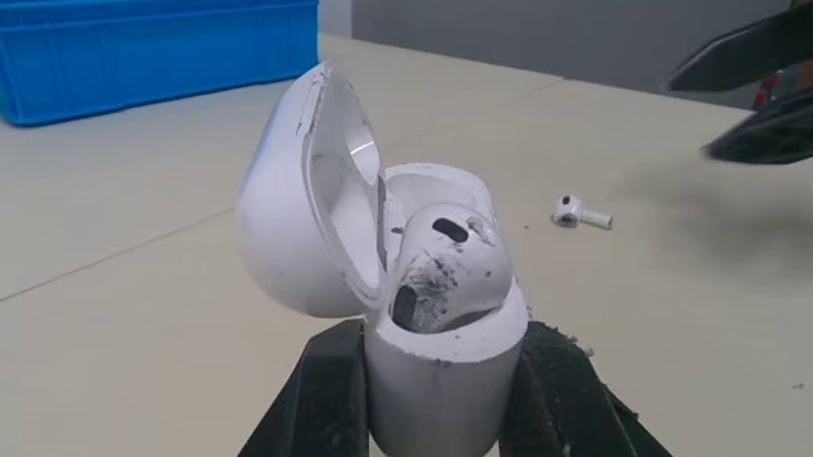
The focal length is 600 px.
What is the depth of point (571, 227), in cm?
29.7
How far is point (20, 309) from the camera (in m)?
0.229
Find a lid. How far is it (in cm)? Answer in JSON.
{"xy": [314, 236], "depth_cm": 6.7}
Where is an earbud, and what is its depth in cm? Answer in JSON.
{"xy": [453, 270], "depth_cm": 6.9}
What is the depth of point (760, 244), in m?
0.286
